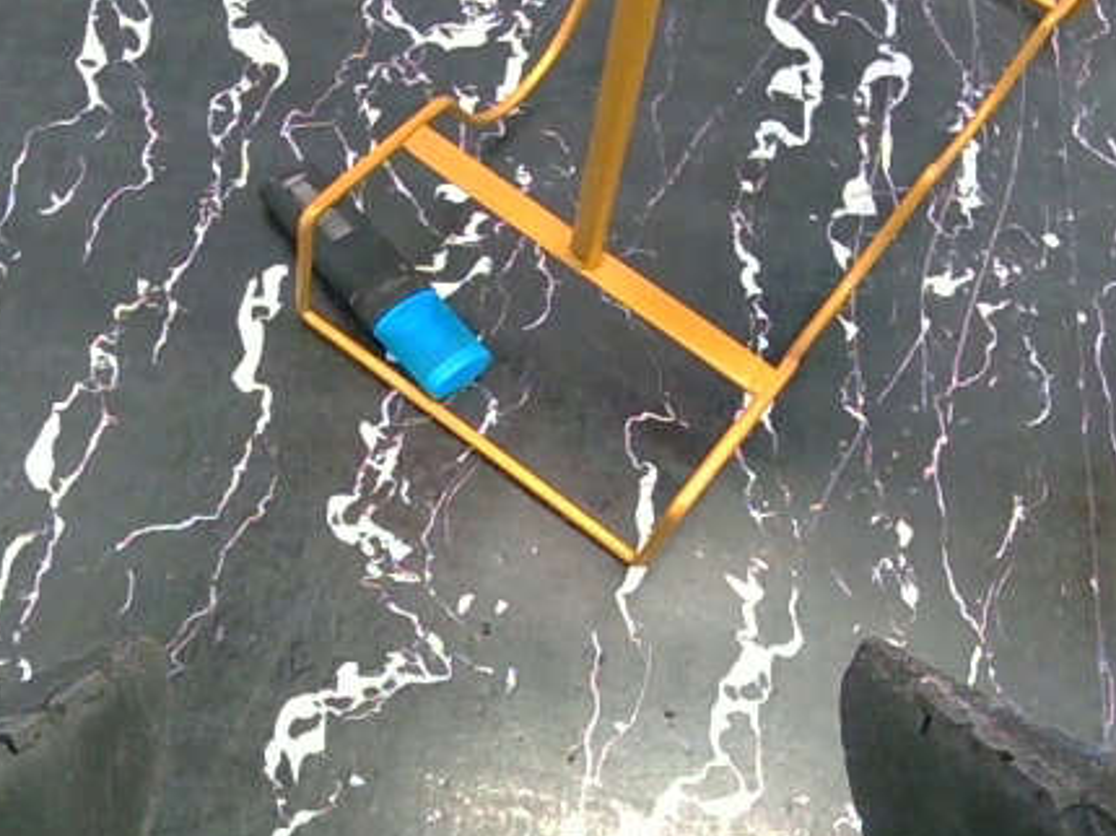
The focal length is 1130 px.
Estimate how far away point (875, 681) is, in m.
0.136
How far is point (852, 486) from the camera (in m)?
0.393
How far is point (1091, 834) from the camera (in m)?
0.086
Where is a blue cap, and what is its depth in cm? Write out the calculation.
Location: (437, 349)
Opposite edges: (395, 303), (467, 386)
Size in the image = √((467 − 395)² + (386 − 303)²) = 110 px
Actual size ≈ 3.7 cm
Depth = focal length × actual size ÷ size in the image = 1130 × 3.7 ÷ 110 = 38.0 cm
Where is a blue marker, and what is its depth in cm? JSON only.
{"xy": [367, 271], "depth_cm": 38.6}
